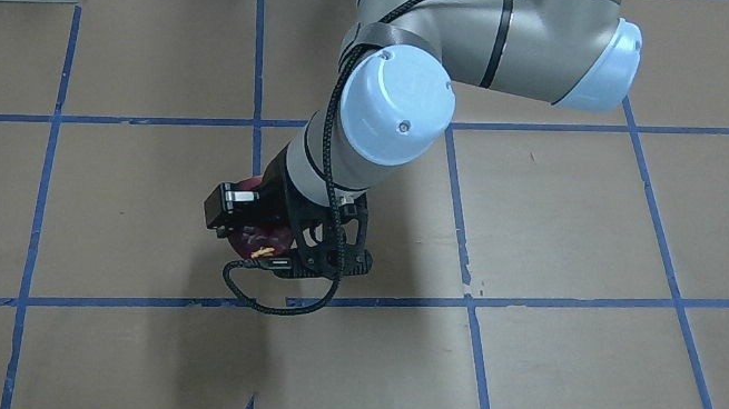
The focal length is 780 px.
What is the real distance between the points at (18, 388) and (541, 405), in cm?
54.2
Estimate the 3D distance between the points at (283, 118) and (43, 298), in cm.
35.5
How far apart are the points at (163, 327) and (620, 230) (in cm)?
54.2
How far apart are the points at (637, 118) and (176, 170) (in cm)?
59.0
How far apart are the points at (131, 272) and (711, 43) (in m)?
0.837
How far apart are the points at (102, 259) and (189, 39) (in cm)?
33.0
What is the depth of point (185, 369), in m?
0.811
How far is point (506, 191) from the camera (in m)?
0.940
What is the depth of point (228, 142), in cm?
95.4
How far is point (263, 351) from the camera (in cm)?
82.6
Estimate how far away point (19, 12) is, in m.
1.041
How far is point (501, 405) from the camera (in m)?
0.809
